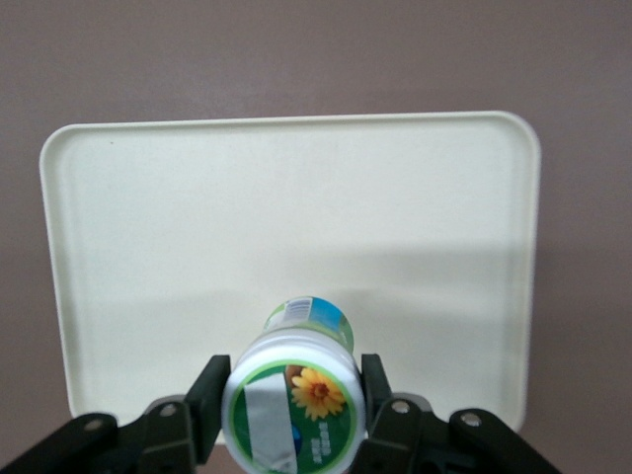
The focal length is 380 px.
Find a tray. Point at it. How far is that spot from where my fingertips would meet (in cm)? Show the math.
Where the fingertips would meet: at (296, 368), depth ≈ 15.5 cm
Tray: at (190, 226), depth ≈ 30.6 cm
Forward = object depth - fingertip depth = 30.6 - 15.5 = 15.1 cm
Right of the fingertips ≈ -9.5 cm
Down from the fingertips ≈ -6.2 cm
Straight-line distance = sqrt(forward^2 + right^2 + down^2) = sqrt(15.1^2 + (-9.5)^2 + (-6.2)^2) = 18.9 cm
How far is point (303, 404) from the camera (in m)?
0.13
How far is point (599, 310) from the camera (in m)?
0.30
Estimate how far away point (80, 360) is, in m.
0.32
